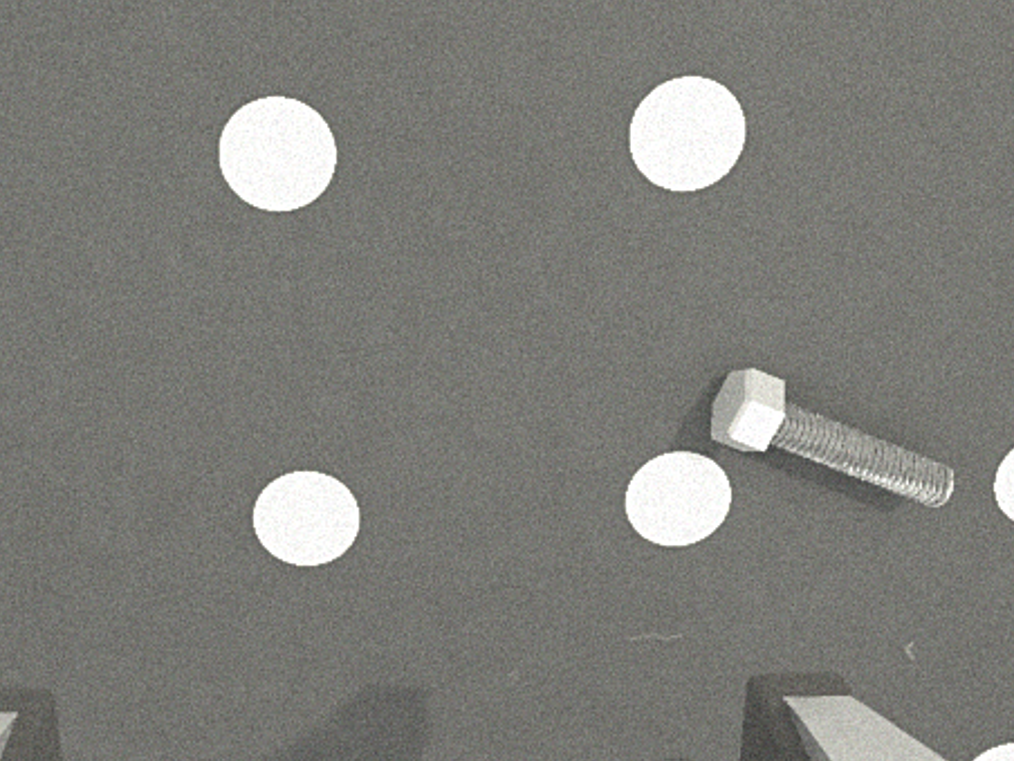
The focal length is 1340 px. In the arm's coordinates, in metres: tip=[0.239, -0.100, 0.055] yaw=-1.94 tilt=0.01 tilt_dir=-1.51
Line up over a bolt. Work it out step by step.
Bolt: at (819, 438)
Going straight down, the gripper lands at: (393, 453)
Gap right in the image ≈ 0.054 m
Gap up in the image ≈ 0.004 m
Image right, in the arm's axes = (cos(yaw), sin(yaw)) = (cos(-1.94), sin(-1.94)) = (-0.361, -0.933)
Image up, in the arm's axes = (-sin(yaw), cos(yaw)) = (0.933, -0.361)
Move = gap right × image right + gap up × image up = 0.054 × (-0.361, -0.933) + 0.004 × (0.933, -0.361) = (-0.016, -0.052) m
Target = tip + move = (0.239, -0.100) + (-0.016, -0.052) = (0.223, -0.152) m
Length of the move = √((-0.016)² + (-0.052)²) = 0.054 m
Lined up already (within 0.02 m)? 0.054 ≥ 0.02, so no
